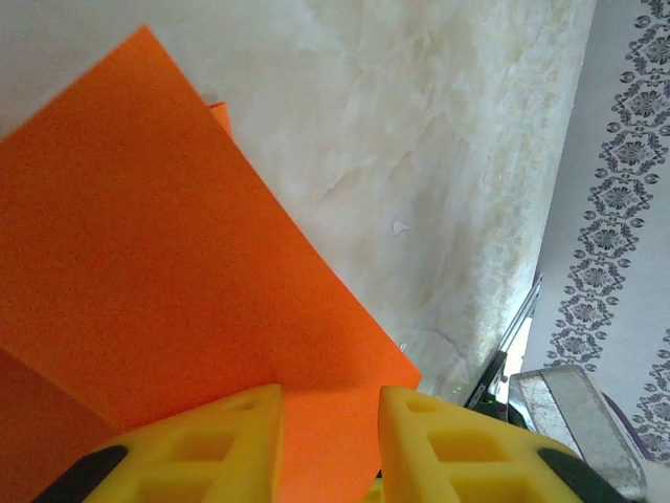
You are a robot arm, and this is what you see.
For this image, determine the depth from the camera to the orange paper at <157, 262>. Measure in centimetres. I'd estimate 7.0 cm.
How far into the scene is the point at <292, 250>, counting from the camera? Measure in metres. That's 0.084 m.
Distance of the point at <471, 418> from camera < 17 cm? yep
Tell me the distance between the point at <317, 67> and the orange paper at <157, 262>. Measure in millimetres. Looks like 68 mm.
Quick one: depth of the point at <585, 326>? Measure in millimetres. The point at <585, 326> sits about 629 mm away.
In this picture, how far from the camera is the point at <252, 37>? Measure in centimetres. The point at <252, 37> sits about 8.9 cm away.
